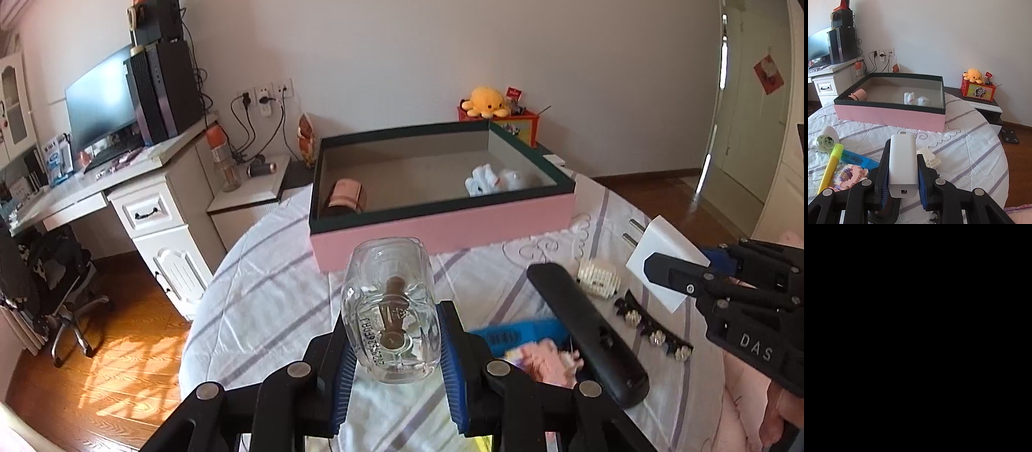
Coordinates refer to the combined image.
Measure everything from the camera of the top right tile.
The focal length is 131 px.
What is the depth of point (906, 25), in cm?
101.2
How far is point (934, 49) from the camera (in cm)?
111.1
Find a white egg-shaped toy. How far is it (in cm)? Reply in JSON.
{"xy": [827, 141], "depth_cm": 22.7}
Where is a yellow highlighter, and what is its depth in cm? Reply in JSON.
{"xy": [831, 166], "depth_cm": 18.4}
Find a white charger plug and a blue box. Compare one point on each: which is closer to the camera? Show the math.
White charger plug: at (903, 162), depth: about 9.9 cm
Blue box: at (858, 159), depth: about 21.5 cm
Comparison: 9.9 < 21.5
Closer to the camera: white charger plug
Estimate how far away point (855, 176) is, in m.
0.175
